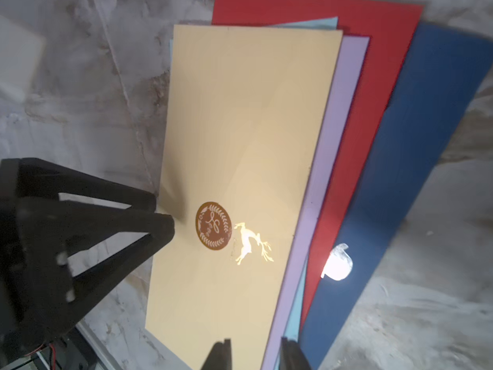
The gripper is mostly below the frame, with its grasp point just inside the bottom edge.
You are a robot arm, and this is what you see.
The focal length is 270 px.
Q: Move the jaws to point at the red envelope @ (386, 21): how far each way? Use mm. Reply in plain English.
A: Move 58 mm to the right and 103 mm up to align with the red envelope @ (386, 21).
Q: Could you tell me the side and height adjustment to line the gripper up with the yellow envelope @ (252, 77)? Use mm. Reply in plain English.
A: About 4 mm to the left and 80 mm up.
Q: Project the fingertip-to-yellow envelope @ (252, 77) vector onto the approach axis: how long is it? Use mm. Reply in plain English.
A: 107 mm in the pointing direction.
